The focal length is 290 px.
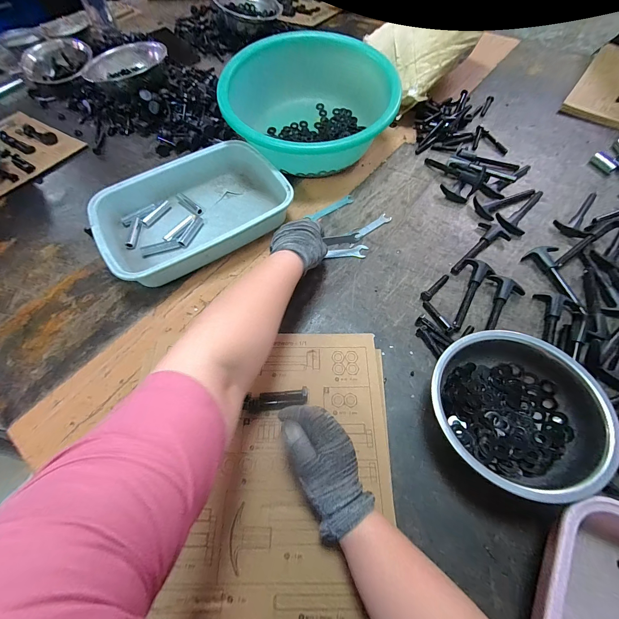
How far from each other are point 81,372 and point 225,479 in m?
0.27

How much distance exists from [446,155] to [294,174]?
0.34 m

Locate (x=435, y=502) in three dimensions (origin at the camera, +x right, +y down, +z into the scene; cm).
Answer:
(14.3, 21.8, 33.1)

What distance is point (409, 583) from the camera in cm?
23.1

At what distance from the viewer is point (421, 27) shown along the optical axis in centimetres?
61.1

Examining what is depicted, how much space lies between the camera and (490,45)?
925 millimetres

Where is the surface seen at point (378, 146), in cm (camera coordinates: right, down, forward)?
(15.7, -36.8, 66.3)

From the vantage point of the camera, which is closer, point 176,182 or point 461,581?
point 461,581

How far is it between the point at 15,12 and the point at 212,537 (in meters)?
2.72

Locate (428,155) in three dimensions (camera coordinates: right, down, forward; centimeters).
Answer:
(26.0, -33.7, 64.1)

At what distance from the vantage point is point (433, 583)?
0.755ft

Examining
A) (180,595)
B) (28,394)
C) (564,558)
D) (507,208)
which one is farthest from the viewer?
(507,208)

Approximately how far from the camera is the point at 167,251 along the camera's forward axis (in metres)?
0.52

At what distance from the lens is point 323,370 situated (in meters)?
0.40

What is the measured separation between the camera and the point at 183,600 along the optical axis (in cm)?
28.9

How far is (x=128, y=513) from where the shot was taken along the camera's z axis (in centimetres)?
15.0

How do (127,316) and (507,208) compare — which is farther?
(507,208)

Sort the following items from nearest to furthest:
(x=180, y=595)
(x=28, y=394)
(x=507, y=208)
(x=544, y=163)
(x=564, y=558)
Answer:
(x=564, y=558)
(x=180, y=595)
(x=28, y=394)
(x=507, y=208)
(x=544, y=163)

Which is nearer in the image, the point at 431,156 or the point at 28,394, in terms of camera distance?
the point at 28,394

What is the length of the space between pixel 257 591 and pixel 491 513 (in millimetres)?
261

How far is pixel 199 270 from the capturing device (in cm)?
50.7

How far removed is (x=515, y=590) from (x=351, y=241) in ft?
1.51

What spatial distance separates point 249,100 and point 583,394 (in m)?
0.79
